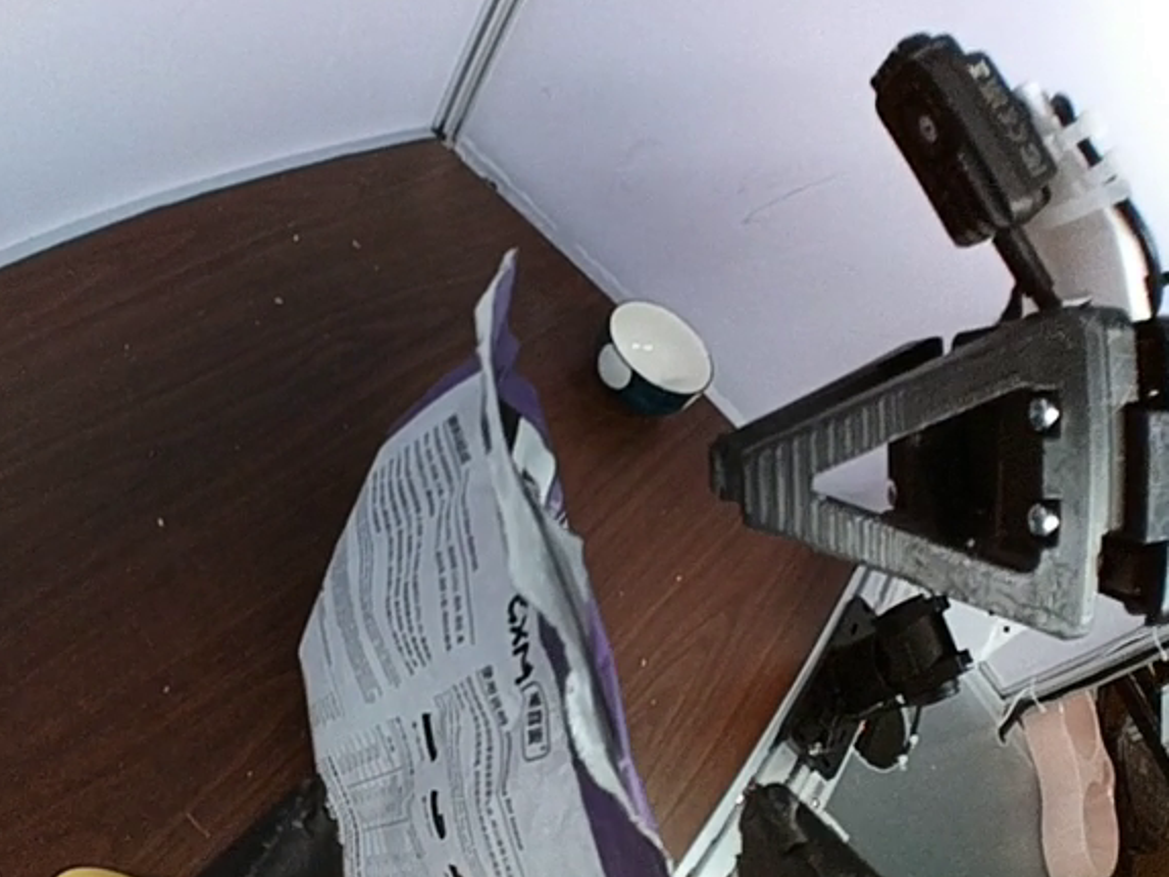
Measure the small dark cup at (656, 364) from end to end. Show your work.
Physical span: about 10.5 cm
Opposite edges: (610, 319), (693, 401)
Span in the image = sqrt((693 - 610)^2 + (401 - 319)^2) = 117 px
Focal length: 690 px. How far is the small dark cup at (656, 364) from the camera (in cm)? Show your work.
Distance from the camera = focal length * physical span / span in the image = 690 * 10.5 / 117 = 61.9 cm
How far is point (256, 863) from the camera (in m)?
0.067
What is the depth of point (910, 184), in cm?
53.3
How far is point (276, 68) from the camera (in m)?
0.554
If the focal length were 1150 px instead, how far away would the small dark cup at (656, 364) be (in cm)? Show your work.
Distance from the camera = focal length * physical span / span in the image = 1150 * 10.5 / 117 = 103.2 cm
